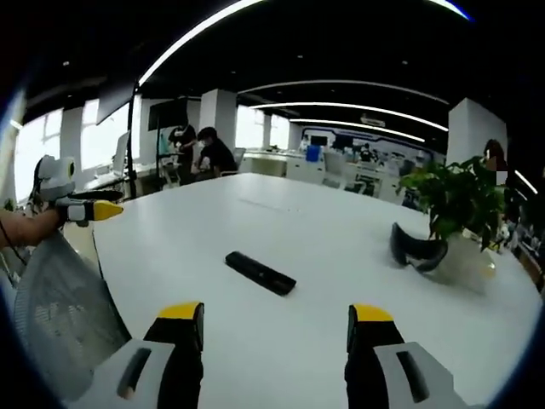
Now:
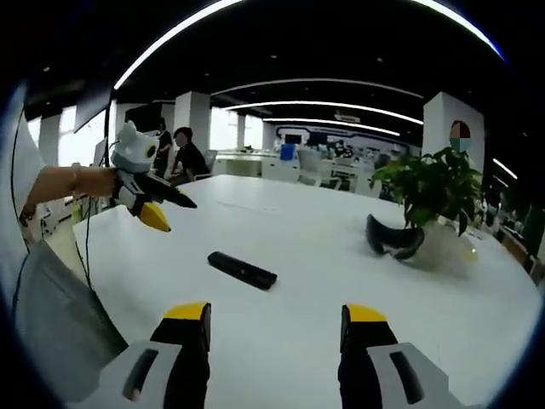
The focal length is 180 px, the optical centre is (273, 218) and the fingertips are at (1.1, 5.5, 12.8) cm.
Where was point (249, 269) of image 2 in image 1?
[267, 273]
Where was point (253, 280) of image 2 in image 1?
[271, 284]
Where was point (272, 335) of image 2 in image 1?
[285, 343]
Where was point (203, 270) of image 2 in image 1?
[220, 270]
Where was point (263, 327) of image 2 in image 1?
[276, 334]
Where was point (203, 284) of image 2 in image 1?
[219, 285]
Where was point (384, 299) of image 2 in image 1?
[403, 312]
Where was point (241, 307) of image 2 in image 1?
[256, 311]
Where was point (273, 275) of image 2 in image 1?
[292, 281]
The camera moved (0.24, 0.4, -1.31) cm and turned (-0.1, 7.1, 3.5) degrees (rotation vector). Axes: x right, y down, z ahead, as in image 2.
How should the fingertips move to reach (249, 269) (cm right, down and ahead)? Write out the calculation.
Match in image 1: (267, 273)
Lens distortion: small
Without the rotation = (267, 273) rotated by (0.1, -7.1, -3.5) degrees = (248, 274)
Shift in y = 274 - 269 = 5 px, too small to triangulate
Depth: about 32.5 cm
Right of the camera: about -4.6 cm
Down from the camera: about 9.5 cm
Offset = (right, down, depth) - fingertips = (-4.6, 9.5, 32.5) - (1.1, 5.5, 12.8) = (-5.7, 4.0, 19.7) cm
Would the fingertips close on that exact spot? no
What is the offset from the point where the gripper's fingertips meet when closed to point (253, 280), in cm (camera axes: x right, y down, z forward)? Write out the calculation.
Match in image 1: (271, 284)
Lens distortion: small
Without the rotation = (271, 284) rotated by (0.1, -7.1, -3.5) degrees = (253, 285)
Shift in y = 285 - 280 = 5 px, too small to triangulate
Depth: about 30.5 cm
Right of the camera: about -3.6 cm
Down from the camera: about 11.0 cm
Offset = (right, down, depth) - fingertips = (-3.6, 11.0, 30.5) - (1.1, 5.5, 12.8) = (-4.7, 5.5, 17.7) cm
Would the fingertips close on that exact spot? no
